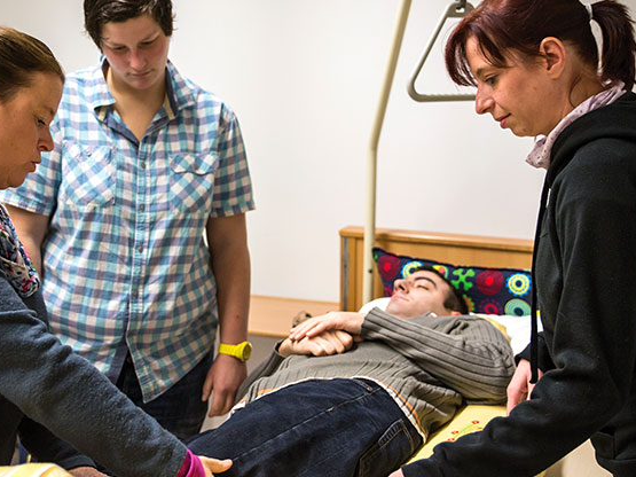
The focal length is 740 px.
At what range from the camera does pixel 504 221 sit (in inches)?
110

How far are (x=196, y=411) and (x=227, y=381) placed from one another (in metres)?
0.12

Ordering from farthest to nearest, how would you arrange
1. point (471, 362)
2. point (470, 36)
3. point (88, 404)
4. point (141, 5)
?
point (471, 362), point (141, 5), point (470, 36), point (88, 404)

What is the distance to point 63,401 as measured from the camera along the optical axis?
0.94 meters

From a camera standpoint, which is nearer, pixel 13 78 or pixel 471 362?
pixel 13 78

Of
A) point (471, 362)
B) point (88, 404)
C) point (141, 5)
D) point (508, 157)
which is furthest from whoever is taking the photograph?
point (508, 157)

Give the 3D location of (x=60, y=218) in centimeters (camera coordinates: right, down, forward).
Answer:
(-61, -5, 174)

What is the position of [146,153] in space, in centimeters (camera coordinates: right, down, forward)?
(-41, -20, 176)

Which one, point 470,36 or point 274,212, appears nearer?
point 470,36

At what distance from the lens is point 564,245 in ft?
3.21

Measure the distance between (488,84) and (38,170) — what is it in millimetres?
1088

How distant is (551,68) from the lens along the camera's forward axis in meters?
1.09

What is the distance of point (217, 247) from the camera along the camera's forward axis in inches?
75.8

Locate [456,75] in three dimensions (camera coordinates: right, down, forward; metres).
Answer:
(0.23, -0.27, 1.23)

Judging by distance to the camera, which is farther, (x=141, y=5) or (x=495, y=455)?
(x=141, y=5)

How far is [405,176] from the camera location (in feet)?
9.51

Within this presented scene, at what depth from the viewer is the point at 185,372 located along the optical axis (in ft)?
6.05

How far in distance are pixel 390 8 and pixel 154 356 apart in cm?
167

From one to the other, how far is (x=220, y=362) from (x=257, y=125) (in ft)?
4.62

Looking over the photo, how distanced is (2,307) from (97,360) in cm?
88

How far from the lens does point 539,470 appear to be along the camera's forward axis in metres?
1.03

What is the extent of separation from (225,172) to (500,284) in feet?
3.50

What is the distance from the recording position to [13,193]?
67.0 inches
